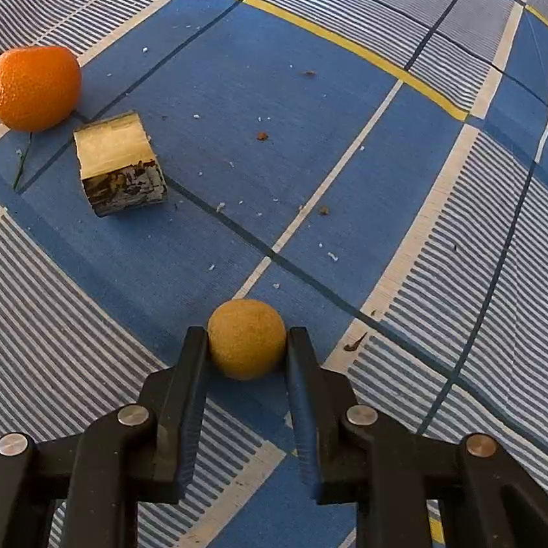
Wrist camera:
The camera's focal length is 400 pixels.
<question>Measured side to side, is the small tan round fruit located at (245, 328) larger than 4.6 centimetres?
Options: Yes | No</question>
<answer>No</answer>
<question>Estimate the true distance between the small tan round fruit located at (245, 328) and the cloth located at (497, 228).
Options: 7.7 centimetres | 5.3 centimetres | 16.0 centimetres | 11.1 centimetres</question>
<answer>11.1 centimetres</answer>
